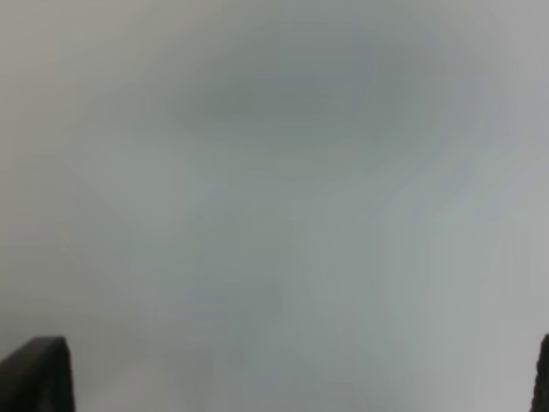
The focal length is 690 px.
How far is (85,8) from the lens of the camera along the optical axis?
1.098 ft

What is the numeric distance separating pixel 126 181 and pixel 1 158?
5.6 cm

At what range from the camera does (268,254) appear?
0.969 feet

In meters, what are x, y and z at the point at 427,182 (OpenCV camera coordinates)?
(0.067, -0.010, 0.305)

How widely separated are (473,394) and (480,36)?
16.2cm

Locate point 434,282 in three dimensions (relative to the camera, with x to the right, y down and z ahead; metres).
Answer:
(0.067, 0.032, 0.290)

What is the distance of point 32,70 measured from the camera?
1.070ft

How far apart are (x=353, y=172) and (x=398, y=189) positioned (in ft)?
0.069

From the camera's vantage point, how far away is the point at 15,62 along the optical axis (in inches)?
12.89

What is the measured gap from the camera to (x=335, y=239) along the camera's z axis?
29.7cm

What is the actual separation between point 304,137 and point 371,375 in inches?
4.25

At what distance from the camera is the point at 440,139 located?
31.1 centimetres

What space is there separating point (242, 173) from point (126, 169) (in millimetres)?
52

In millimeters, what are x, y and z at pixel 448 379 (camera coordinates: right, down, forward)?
(69, 68, 275)

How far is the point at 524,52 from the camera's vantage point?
1.057 ft

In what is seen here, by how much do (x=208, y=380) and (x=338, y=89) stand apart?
0.466 ft

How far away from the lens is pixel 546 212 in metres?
0.300

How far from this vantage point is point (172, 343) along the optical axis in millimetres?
281
